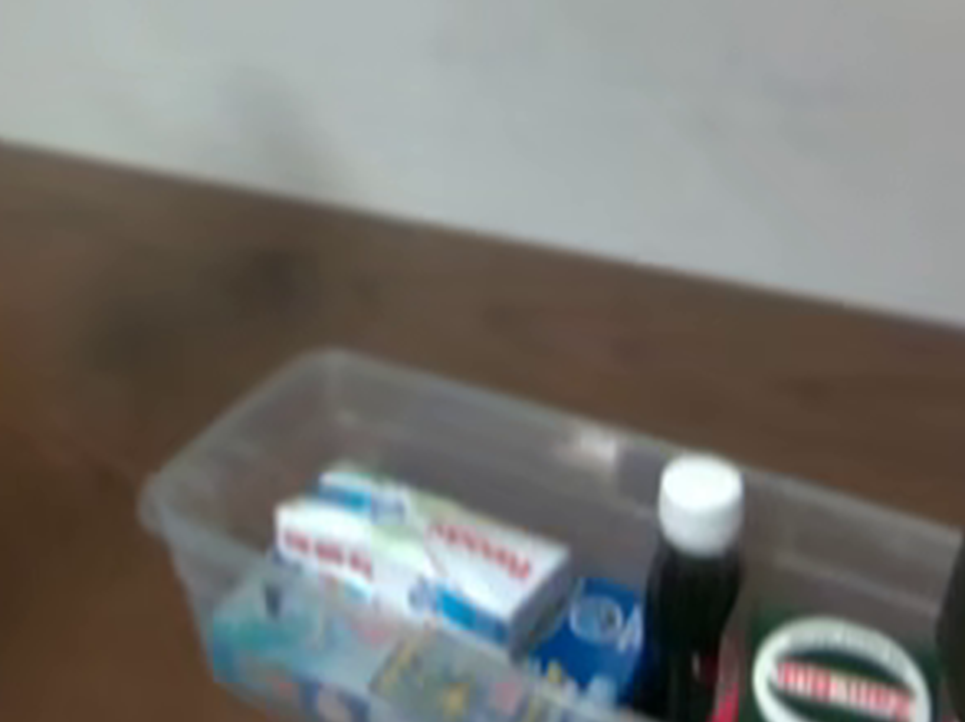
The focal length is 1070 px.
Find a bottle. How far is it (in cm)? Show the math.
Position in the image: (694, 585)
Edges: (647, 586), (738, 599)
Size in the image = sqrt((738 - 647)^2 + (599 - 586)^2) = 92 px
Actual size ≈ 3.3 cm
Depth = focal length * actual size / size in the image = 1070 * 3.3 / 92 = 38.4 cm
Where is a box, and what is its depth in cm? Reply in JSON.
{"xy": [415, 552], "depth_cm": 44.3}
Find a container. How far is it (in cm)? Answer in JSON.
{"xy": [234, 461], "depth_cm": 47.4}
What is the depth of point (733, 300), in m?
0.717
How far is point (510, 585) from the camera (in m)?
0.426
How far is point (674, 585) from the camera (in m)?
0.391
